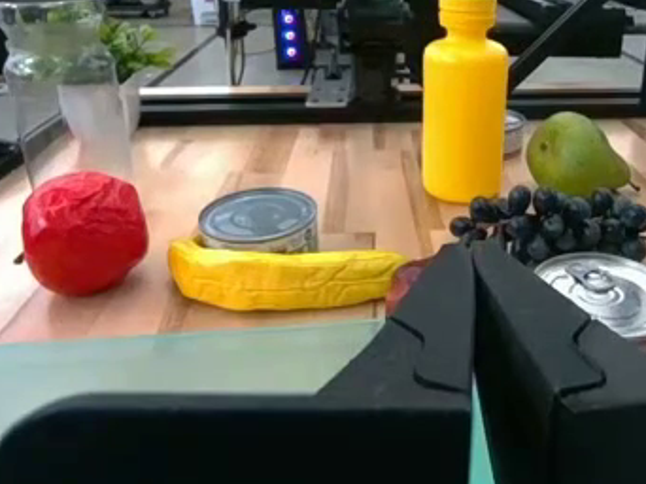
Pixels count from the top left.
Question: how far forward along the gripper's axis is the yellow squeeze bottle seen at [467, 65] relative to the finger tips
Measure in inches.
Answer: 15.5 inches

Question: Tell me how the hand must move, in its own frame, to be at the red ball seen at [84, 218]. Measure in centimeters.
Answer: Left 21.8 centimeters; down 10.9 centimeters; forward 24.7 centimeters

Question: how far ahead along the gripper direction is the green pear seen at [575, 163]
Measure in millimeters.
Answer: 396 millimeters

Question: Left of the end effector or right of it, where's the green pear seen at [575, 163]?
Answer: Right

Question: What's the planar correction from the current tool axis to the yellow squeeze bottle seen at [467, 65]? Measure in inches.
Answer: Right 1.2 inches; down 1.6 inches

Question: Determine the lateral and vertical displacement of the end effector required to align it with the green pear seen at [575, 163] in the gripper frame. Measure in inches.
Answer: Right 4.9 inches; down 5.0 inches

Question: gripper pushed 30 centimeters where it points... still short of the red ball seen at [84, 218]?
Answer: Nope

